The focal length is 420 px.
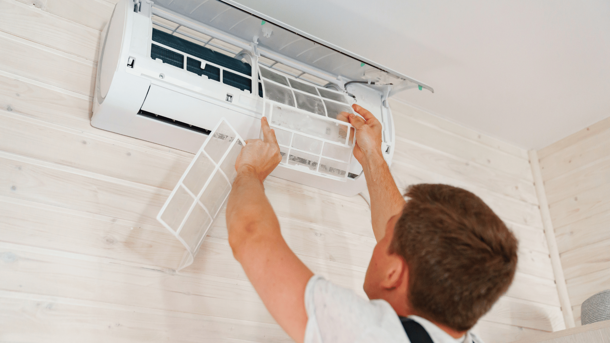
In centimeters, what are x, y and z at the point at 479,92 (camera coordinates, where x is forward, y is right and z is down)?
(165, 68, -31)

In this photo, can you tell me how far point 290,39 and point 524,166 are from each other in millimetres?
1385

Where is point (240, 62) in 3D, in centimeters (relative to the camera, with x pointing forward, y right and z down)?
(114, -17, -30)

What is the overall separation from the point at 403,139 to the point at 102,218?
1107 mm

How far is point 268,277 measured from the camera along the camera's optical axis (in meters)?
0.66

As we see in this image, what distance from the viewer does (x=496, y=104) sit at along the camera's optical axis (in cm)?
172

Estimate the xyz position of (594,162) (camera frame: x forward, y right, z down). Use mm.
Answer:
(1772, 1224, -38)

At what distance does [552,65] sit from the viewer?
4.89ft

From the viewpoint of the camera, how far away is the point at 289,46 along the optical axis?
1.21m

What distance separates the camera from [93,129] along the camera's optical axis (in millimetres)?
1062

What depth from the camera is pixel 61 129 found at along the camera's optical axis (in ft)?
3.36

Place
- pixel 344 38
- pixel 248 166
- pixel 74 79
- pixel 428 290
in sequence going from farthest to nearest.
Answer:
pixel 344 38 > pixel 74 79 > pixel 248 166 > pixel 428 290

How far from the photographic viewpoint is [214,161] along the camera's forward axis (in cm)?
92

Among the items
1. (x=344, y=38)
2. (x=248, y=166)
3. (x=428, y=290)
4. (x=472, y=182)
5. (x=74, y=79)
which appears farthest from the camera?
(x=472, y=182)

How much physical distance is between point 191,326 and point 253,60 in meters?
0.70

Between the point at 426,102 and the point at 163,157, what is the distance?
3.58ft

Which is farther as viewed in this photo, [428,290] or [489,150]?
[489,150]

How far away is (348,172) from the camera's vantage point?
117cm

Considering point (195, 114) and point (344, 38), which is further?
point (344, 38)

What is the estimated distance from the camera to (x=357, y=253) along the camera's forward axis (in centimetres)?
135

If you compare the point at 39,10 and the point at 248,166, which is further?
the point at 39,10

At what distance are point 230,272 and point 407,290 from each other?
0.58 metres

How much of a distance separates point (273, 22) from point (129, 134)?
0.47m
